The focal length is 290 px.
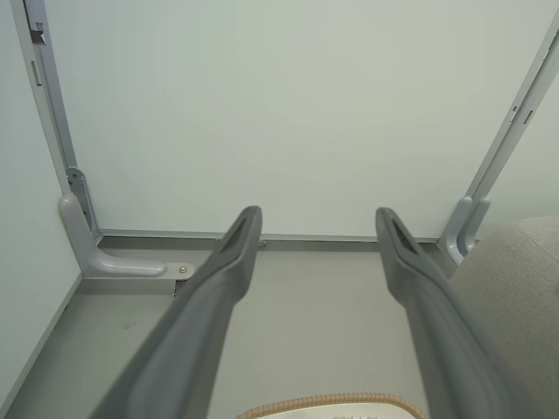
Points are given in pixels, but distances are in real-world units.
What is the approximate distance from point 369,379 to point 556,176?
0.83 m

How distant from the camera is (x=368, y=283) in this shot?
0.78m

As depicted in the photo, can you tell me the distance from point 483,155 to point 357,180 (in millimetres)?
356

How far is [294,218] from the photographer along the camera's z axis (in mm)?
756

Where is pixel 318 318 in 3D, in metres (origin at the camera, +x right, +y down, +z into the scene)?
(0.094, 0.259, 0.674)

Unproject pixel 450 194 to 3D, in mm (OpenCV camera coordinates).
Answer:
(494, -43, 760)

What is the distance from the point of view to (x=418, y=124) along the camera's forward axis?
632mm

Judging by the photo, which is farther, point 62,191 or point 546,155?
point 546,155

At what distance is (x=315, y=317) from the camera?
676 millimetres

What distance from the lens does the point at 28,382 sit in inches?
20.19

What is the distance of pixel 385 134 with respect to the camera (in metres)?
0.64

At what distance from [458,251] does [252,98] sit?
2.449ft

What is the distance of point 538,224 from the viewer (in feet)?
1.58

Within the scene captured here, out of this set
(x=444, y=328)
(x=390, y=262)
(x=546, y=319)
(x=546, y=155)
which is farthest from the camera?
(x=546, y=155)

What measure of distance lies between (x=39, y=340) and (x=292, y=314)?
463 millimetres

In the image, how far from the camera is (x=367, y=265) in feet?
2.73

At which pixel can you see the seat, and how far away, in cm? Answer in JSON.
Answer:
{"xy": [549, 326], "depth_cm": 38.8}
